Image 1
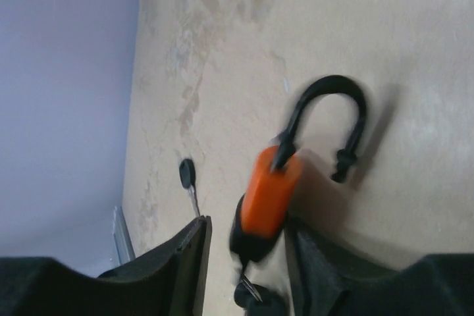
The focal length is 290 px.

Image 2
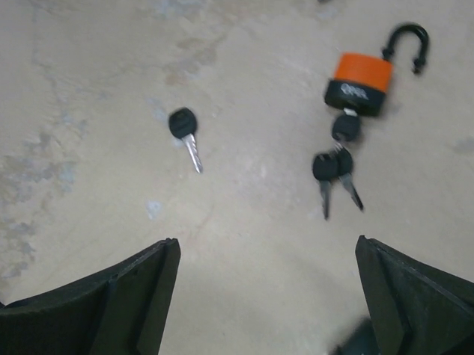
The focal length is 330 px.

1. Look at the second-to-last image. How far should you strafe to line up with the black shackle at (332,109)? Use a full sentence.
The left/right gap between the gripper fingers and the black shackle at (332,109) measures 3.9 cm right.
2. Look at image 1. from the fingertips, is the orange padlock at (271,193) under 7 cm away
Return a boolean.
true
